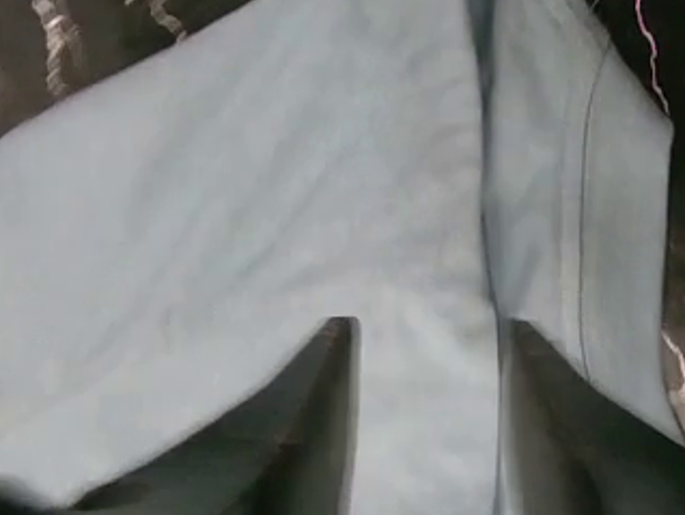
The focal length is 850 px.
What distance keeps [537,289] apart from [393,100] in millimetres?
66

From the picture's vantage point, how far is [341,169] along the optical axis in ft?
0.793

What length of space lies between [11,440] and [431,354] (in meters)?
0.167

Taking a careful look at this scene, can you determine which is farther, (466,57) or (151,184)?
(151,184)

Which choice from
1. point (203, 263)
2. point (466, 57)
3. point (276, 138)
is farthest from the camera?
point (203, 263)

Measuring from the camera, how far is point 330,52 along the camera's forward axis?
23.2 cm

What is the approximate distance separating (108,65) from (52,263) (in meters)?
0.069

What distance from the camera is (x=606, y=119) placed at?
0.685 ft

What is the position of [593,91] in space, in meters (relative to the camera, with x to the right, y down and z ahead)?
(0.064, -0.042, 0.208)

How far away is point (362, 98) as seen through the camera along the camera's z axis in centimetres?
23.3

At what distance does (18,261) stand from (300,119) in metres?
0.115

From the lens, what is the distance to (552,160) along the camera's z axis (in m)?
0.218

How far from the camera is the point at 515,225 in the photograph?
0.227 metres

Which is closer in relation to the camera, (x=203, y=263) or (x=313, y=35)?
(x=313, y=35)

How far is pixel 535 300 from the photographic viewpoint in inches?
9.09

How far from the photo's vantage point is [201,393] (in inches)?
11.19

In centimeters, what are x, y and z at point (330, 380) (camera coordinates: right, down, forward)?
(-0.1, 1.7, 11.6)

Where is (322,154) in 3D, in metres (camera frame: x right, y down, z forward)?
(-0.005, -0.030, 0.242)

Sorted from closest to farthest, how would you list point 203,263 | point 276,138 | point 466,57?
point 466,57, point 276,138, point 203,263

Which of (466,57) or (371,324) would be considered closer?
(466,57)

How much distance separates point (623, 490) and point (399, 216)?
0.169m

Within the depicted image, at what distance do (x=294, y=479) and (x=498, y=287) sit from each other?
15.8cm

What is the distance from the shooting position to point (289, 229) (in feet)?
0.833
